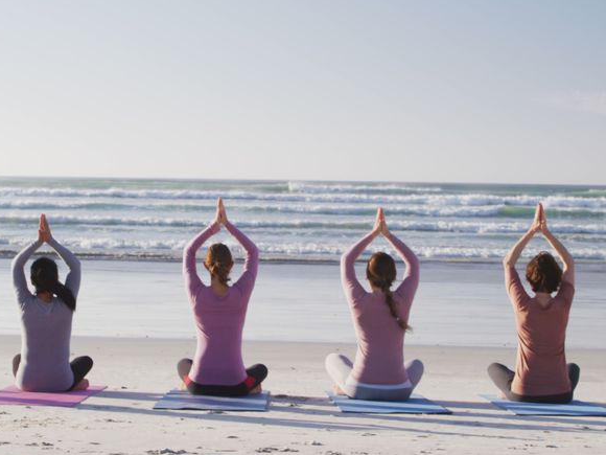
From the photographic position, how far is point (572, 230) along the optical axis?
99.0 ft

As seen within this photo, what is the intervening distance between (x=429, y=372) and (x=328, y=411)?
7.24 ft

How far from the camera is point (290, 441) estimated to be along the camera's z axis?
565 centimetres

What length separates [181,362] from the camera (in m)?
7.41

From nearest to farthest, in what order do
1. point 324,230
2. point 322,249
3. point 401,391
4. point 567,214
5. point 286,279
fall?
point 401,391 → point 286,279 → point 322,249 → point 324,230 → point 567,214

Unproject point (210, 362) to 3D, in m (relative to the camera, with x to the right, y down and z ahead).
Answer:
(-0.61, 0.89, 7.13)

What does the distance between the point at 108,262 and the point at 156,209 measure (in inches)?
594

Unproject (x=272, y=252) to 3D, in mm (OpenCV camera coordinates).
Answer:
(-663, 538, 23089)

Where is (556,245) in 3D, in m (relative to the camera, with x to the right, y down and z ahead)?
(1.64, 0.12, 7.08)

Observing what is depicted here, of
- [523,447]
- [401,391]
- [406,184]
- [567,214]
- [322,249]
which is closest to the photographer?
[523,447]

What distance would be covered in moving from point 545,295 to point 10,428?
343cm

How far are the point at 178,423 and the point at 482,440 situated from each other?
5.59 feet

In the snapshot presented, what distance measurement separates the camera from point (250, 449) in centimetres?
541

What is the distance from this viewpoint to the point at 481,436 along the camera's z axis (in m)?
6.03

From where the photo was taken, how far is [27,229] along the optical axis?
2830 centimetres

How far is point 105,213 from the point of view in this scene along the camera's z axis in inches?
1304

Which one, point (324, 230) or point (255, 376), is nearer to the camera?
point (255, 376)

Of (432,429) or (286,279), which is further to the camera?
(286,279)

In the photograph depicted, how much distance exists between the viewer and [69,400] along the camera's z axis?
22.2ft

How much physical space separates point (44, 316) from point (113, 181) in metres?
47.0

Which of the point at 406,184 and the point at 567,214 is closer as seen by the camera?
the point at 567,214

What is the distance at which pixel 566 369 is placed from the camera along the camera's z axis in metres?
7.33

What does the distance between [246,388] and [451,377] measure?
6.97 feet
